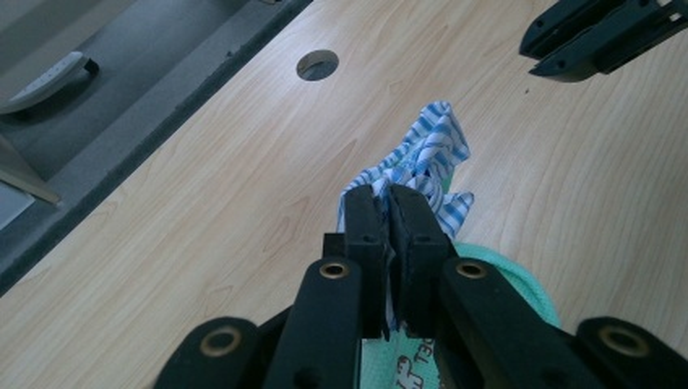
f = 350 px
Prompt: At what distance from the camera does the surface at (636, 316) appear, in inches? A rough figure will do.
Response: Approximately 9 in.

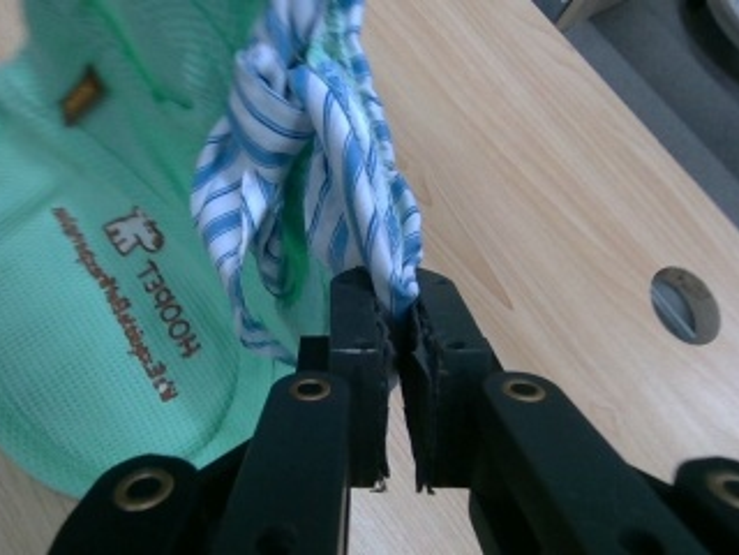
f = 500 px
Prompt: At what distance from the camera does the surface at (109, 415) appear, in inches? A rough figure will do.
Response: Approximately 8 in.

